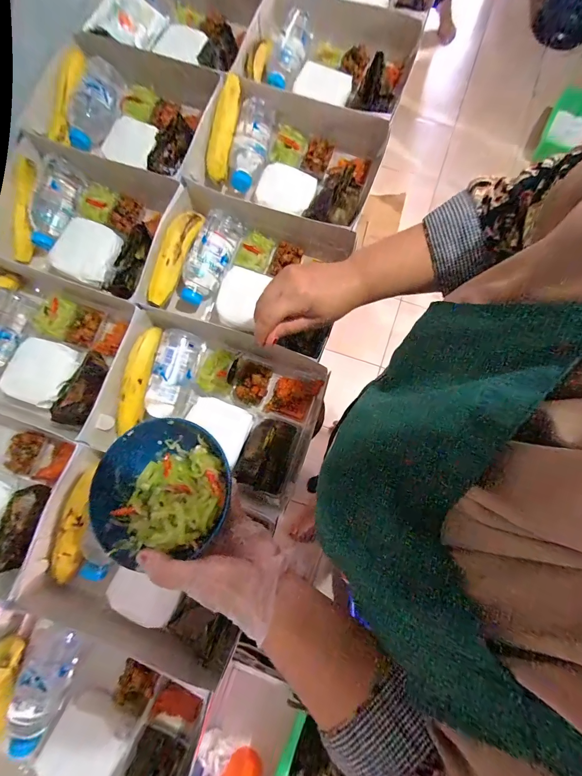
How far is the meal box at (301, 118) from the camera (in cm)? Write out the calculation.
Endpoints: (200, 125), (376, 172)
Physical span ≈ 29.8 cm
Span in the image = sqrt((376 - 200)^2 + (172 - 125)^2) = 182 px
Focal length ≈ 330 px
Distance = focal length * physical span / span in the image = 330 * 29.8 / 182 = 54.0 cm
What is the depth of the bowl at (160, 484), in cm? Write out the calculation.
Endpoints: (136, 425), (136, 569)
Physical span ≈ 14.8 cm
Span in the image = 569 - 425 = 144 px
Distance = focal length * physical span / span in the image = 330 * 14.8 / 144 = 33.9 cm
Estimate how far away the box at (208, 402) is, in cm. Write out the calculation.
Endpoints: (110, 365), (309, 447)
Physical span ≈ 31.1 cm
Span in the image = sqrt((309 - 110)^2 + (447 - 365)^2) = 215 px
Distance = focal length * physical span / span in the image = 330 * 31.1 / 215 = 47.7 cm
